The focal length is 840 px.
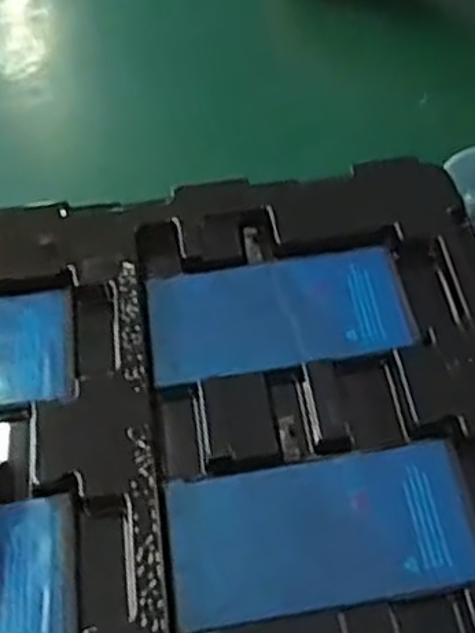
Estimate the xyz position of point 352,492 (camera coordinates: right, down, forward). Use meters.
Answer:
(0.038, 0.057, 0.271)

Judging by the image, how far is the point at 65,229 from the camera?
0.339 m

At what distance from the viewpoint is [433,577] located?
253 millimetres

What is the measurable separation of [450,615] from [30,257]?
0.200m

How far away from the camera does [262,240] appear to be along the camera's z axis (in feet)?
1.097

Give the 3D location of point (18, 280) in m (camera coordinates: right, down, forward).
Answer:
(-0.083, -0.014, 0.324)

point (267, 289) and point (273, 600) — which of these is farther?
point (267, 289)

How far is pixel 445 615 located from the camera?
9.96 inches

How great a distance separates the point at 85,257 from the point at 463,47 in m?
0.406

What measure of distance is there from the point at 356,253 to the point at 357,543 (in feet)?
0.386

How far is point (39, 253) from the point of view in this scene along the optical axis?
33.0 centimetres

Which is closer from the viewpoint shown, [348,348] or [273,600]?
[273,600]

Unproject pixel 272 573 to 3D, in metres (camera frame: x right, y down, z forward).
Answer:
(0.011, 0.079, 0.258)

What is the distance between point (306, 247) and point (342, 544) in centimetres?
12.2

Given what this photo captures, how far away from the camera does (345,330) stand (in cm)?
30.7

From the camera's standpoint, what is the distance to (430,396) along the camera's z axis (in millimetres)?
295

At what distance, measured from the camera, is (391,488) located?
271 millimetres

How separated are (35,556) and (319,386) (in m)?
0.108

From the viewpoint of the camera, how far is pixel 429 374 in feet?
0.982
